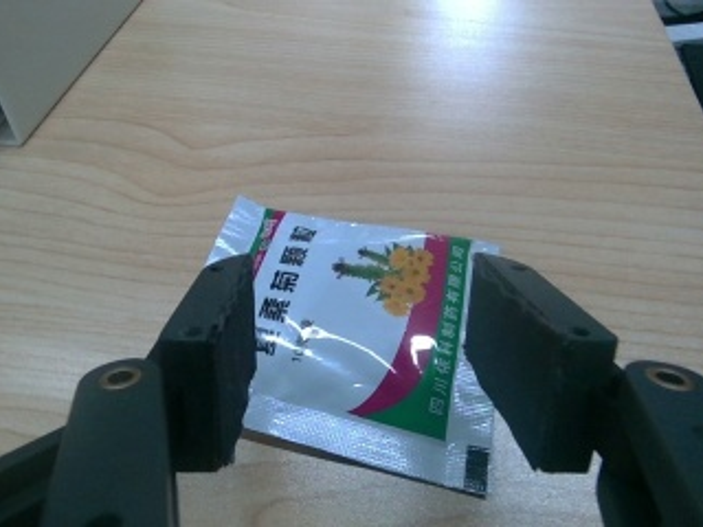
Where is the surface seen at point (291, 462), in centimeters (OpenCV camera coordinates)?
(-1.5, 4.9, 11.7)

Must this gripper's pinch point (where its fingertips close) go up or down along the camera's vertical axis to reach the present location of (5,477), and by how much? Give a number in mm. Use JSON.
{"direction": "down", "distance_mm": 20}

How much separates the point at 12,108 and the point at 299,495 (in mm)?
172

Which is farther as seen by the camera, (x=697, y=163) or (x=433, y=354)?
(x=697, y=163)

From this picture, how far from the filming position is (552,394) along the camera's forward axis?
7.1 cm

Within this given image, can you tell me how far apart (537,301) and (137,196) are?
140mm

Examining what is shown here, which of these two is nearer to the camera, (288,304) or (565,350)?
(565,350)

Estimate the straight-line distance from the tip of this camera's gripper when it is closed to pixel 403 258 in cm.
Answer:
3.4

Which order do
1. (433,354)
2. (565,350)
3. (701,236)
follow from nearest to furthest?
(565,350), (433,354), (701,236)

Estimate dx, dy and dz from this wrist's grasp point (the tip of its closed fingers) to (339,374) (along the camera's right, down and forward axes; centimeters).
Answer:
(-0.5, 2.2, 1.2)

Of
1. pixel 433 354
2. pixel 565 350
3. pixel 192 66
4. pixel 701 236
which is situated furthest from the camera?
pixel 192 66

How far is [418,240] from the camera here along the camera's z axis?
0.147 m

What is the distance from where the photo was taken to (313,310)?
13.3 cm

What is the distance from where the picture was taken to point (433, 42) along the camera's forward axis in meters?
0.219

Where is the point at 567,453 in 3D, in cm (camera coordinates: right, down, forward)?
(3.2, 2.9, 7.3)

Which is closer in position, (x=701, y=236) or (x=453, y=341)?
(x=453, y=341)

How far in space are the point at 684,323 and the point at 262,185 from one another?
0.451 feet

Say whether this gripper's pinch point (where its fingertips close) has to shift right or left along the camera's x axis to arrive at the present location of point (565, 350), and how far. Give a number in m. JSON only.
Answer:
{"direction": "right", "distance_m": 0.028}

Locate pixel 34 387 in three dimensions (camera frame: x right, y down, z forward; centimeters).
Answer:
(-8.7, 3.4, 12.5)

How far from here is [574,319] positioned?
0.073 meters

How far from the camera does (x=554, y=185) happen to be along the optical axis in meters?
0.171

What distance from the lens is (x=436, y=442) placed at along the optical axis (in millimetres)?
119

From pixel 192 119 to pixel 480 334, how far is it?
0.149m

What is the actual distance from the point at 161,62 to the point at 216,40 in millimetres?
28

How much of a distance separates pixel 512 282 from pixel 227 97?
0.512 ft

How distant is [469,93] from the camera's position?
7.80 inches

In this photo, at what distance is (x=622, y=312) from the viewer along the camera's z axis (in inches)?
5.65
